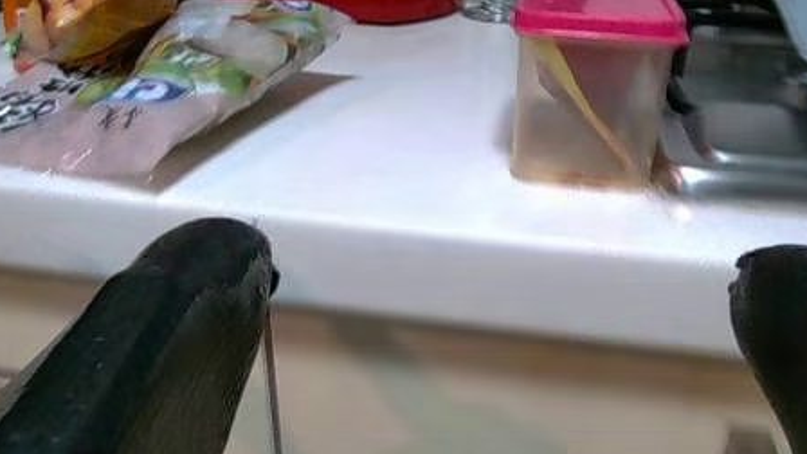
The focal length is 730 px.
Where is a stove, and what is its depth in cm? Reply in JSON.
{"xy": [759, 137], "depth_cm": 29.8}
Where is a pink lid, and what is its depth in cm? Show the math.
Pixel: (600, 9)
Edges: (518, 3), (683, 15)
Size in the image = √((683 - 518)² + (15 - 3)²) = 165 px
Actual size ≈ 6.2 cm
Distance from the camera = focal length × actual size / size in the image = 730 × 6.2 / 165 = 27.4 cm
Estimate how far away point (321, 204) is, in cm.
26.4
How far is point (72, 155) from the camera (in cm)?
27.9
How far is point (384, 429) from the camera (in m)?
0.302
